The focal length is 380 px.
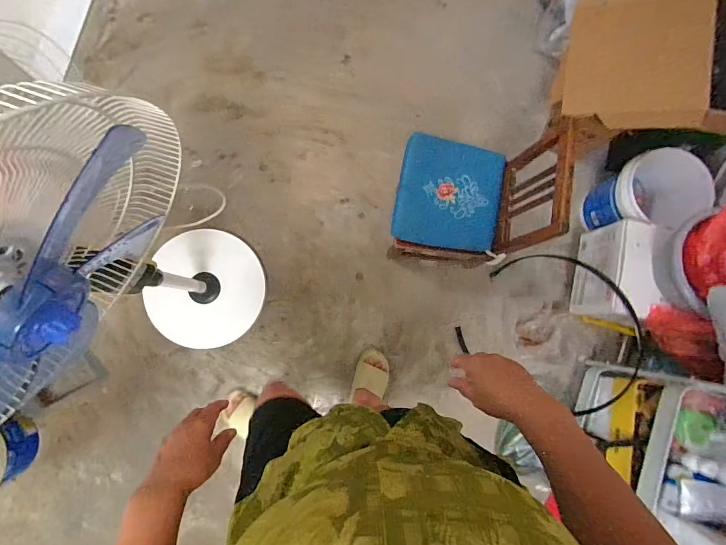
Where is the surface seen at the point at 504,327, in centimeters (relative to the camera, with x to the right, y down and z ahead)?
(47.5, 18.7, 131.6)

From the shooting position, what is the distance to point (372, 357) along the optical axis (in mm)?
1256

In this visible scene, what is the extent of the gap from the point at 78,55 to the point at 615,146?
1807mm

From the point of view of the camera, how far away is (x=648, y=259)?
108.1 cm

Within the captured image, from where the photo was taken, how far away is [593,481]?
0.386m

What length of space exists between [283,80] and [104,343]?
104.1 cm

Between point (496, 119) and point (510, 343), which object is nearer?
point (510, 343)

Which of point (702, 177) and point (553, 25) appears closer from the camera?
point (702, 177)

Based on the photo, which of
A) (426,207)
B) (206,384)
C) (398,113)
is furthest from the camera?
(398,113)

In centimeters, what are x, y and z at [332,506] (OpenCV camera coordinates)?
(-2.1, 15.9, 25.4)

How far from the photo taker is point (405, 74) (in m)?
1.501

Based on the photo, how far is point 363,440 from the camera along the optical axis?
0.424 metres

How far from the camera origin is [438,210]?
1070 millimetres

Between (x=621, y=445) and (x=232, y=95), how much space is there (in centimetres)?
157.7

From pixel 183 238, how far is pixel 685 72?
151.7cm

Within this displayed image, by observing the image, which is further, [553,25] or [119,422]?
[553,25]

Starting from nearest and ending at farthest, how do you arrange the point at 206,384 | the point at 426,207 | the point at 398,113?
1. the point at 426,207
2. the point at 206,384
3. the point at 398,113

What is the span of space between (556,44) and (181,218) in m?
1.401

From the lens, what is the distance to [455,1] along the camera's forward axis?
4.822 ft

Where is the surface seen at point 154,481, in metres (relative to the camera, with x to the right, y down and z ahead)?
(-0.222, 0.222, 0.390)

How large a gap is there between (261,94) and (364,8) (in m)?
0.523

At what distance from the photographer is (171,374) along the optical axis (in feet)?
3.958

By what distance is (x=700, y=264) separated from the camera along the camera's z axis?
39.03 inches
